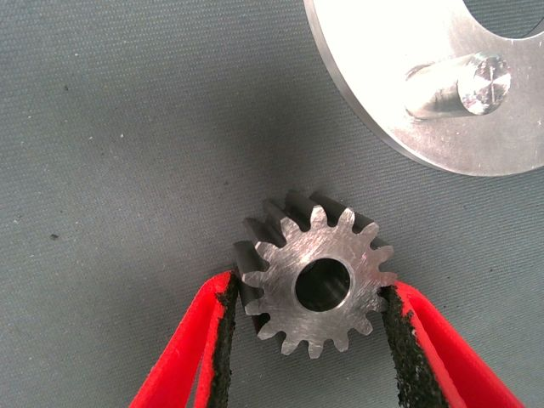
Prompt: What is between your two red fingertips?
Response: A metal gear with a hole in its middle is between your red fingertips.

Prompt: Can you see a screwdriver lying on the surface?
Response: No, there is no screwdriver in view.

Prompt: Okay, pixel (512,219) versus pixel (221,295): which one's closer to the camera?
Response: Out of pixel (512,219) and pixel (221,295), closest to the camera is pixel (221,295).

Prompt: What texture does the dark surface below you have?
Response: Fine, woven-looking ribbing with small specks

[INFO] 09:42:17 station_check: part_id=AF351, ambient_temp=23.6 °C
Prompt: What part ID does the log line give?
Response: The log line gives the part ID as AF351.

